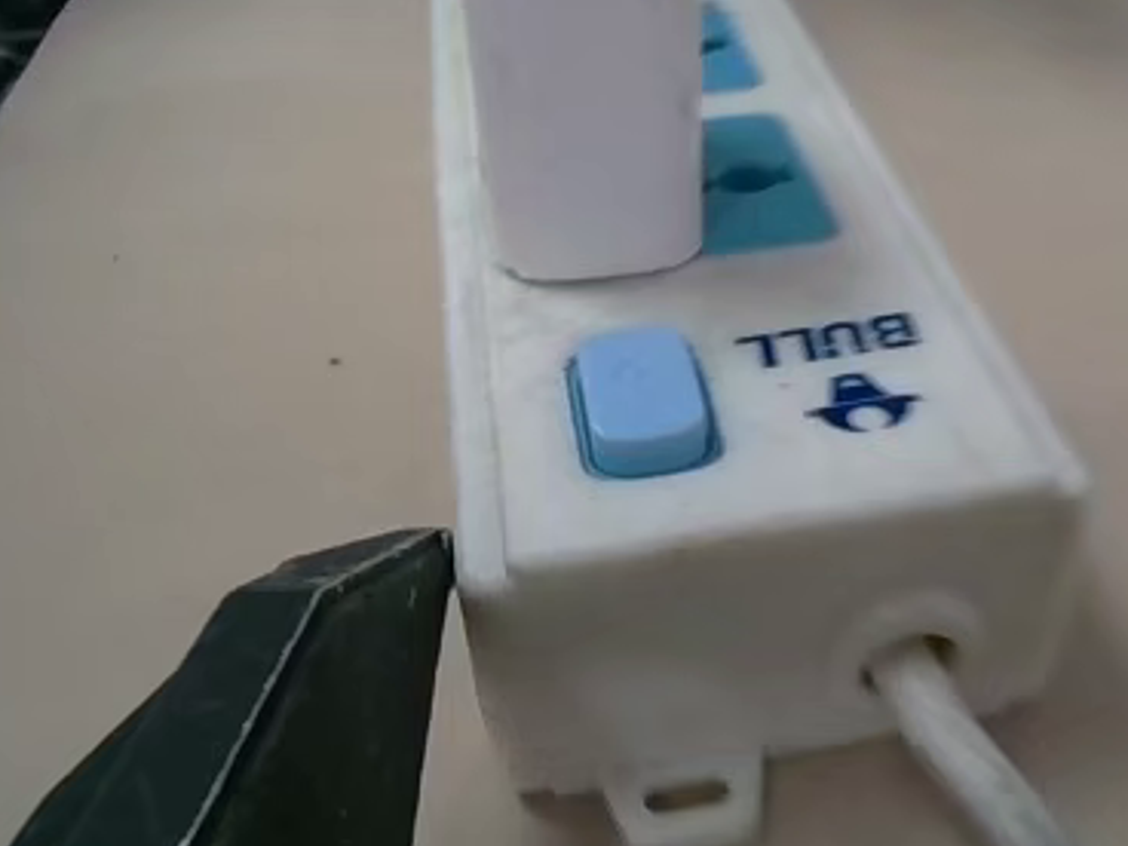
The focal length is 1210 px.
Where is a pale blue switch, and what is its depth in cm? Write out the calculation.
Position in the image: (639, 390)
Edge pixels: (573, 413), (707, 391)
Apparent size = √((707 - 573)² + (413 - 391)²) = 136 px
Physical size ≈ 1.3 cm
Distance = focal length · physical size / apparent size = 1210 · 1.3 / 136 = 11.6 cm
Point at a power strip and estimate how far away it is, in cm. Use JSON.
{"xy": [829, 479], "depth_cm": 11.3}
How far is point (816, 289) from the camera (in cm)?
13.5
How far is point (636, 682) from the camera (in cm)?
11.7
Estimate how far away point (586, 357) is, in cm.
12.2
